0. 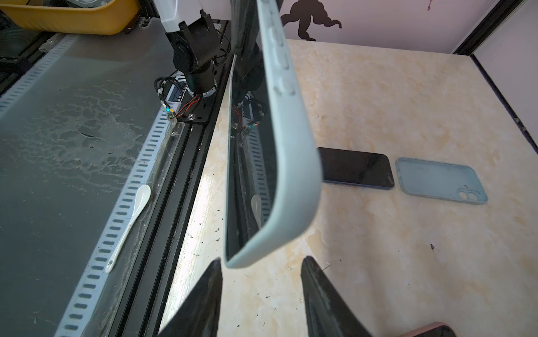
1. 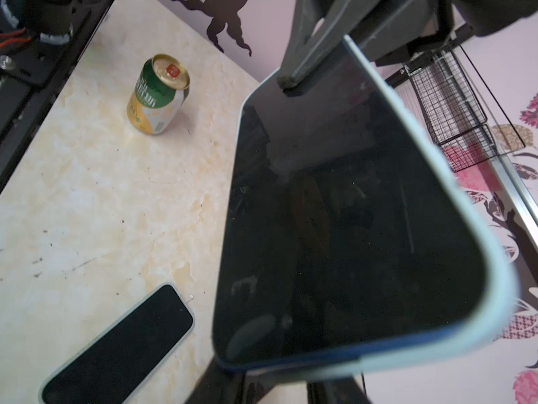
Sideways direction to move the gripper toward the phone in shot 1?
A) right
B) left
B) left
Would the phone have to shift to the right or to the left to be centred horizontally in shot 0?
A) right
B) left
B) left
